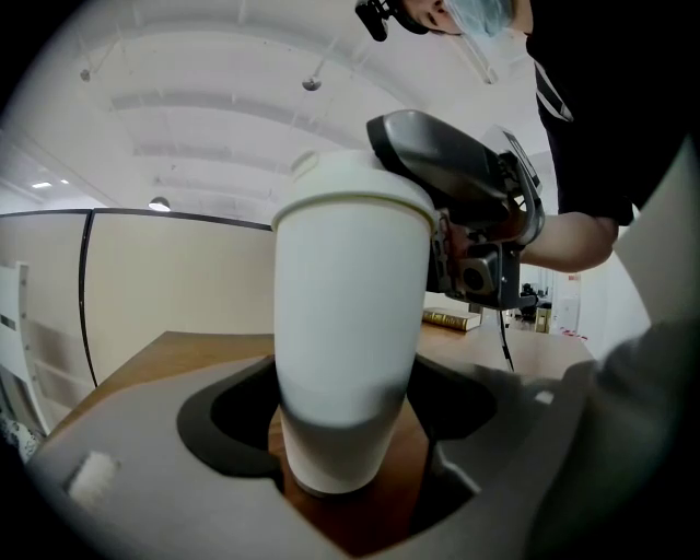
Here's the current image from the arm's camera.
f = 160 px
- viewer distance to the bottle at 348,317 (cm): 5.2
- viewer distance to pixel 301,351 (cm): 5.6
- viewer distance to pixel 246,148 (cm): 266.3
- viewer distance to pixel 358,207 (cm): 4.9
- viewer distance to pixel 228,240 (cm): 33.1
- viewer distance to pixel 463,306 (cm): 98.6
